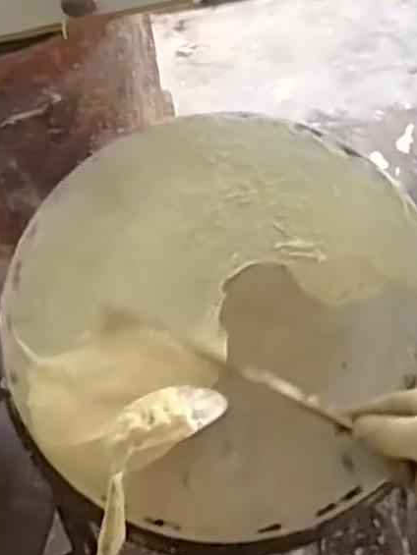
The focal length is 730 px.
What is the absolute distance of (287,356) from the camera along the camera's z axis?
63.6cm

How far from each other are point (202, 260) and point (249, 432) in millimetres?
157

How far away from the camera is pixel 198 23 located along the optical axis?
184.2cm

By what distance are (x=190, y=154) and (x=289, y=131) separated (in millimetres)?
104

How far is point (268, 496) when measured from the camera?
0.601 m

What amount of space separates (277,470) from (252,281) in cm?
16.0

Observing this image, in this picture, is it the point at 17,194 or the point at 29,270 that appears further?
the point at 17,194

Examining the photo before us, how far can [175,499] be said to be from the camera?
1.963ft

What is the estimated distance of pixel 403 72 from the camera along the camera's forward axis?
1.762 meters

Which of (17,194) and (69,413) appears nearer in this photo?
(69,413)

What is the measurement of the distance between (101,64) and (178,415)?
0.427m

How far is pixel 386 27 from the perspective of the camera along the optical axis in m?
1.803

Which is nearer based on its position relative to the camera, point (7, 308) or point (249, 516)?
point (249, 516)

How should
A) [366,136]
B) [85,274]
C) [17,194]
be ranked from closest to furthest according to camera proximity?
[85,274]
[17,194]
[366,136]

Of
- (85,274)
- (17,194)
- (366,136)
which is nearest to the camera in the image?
(85,274)

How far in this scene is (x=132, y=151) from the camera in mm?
713

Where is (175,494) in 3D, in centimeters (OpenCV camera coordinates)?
(-2.5, 16.8, 59.9)

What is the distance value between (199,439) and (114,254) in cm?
17.8

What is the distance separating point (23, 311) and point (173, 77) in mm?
1244

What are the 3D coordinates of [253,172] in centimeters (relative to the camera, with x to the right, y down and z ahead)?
(4.4, -10.4, 70.8)

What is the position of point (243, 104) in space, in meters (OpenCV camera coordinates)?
(0.084, -0.419, 1.729)

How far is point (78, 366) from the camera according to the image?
2.076ft

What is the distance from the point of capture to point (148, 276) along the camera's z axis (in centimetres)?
65.4
